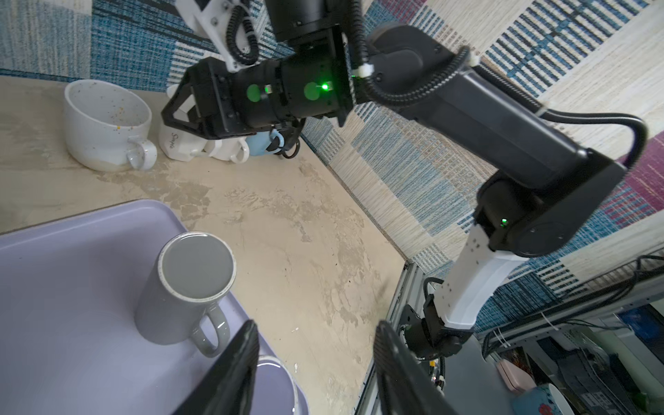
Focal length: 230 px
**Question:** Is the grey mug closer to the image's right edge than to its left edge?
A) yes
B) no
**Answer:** B) no

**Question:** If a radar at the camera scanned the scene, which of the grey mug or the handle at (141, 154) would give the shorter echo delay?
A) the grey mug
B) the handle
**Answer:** A) the grey mug

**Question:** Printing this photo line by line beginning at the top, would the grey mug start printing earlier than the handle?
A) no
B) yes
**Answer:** A) no

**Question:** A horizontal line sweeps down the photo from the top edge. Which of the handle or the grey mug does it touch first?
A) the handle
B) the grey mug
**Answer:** A) the handle

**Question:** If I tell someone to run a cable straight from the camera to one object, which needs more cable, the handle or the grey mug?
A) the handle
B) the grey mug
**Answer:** A) the handle

